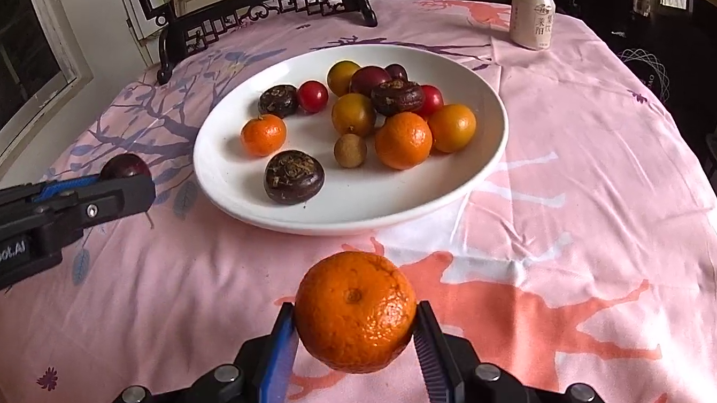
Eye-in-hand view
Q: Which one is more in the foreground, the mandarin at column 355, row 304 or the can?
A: The mandarin.
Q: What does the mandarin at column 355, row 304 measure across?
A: 0.041 metres.
